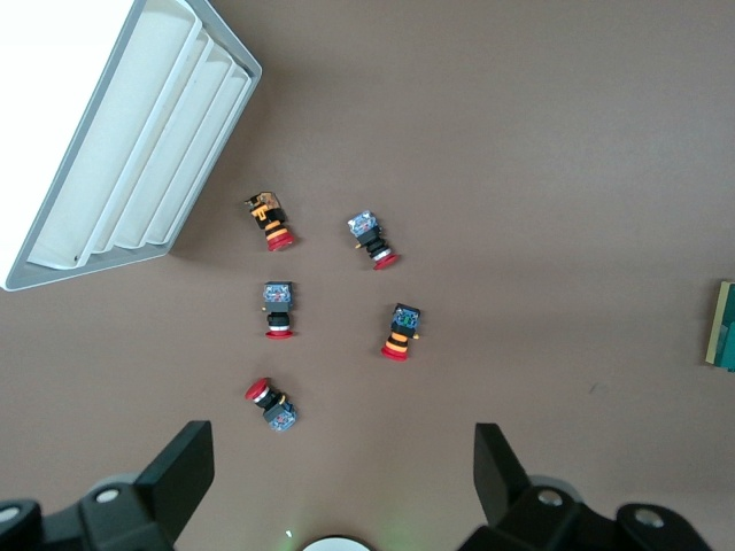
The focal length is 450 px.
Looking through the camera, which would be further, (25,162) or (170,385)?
(170,385)

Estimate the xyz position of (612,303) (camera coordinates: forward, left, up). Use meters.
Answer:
(0.637, -0.348, -0.033)

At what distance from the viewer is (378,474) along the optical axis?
680 millimetres

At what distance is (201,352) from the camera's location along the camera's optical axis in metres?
0.649

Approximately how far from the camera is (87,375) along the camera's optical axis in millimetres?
655

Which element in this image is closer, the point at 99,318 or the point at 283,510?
the point at 99,318

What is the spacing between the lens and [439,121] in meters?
0.595

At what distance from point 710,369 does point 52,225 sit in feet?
2.747

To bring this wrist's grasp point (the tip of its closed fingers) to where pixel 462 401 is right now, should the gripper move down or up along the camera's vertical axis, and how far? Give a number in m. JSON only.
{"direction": "down", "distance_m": 0.117}

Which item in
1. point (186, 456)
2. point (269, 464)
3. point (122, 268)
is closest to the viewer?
point (186, 456)

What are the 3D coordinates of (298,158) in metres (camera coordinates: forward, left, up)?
(0.603, 0.099, 0.165)

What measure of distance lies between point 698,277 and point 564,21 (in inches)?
15.82

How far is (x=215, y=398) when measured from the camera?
66.1 cm

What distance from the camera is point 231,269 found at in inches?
24.73

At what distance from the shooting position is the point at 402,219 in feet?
2.022

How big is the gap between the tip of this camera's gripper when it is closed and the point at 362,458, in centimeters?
55.2

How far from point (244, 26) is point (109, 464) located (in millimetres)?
665

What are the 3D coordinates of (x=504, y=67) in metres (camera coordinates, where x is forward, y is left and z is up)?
(0.584, -0.176, 0.282)

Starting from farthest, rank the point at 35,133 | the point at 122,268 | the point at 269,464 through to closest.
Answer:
the point at 269,464 > the point at 122,268 > the point at 35,133

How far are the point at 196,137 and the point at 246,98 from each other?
0.102 metres

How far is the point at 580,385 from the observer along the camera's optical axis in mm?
656

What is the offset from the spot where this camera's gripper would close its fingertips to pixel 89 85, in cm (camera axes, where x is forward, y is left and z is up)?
(15.3, 19.3, 20.3)

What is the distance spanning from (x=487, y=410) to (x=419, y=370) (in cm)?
12.0

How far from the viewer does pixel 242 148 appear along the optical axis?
600 millimetres

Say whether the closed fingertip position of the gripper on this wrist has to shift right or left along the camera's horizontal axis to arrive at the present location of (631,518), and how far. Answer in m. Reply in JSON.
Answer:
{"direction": "right", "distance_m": 0.068}

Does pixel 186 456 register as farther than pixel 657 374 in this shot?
No

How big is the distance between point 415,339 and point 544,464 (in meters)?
0.285
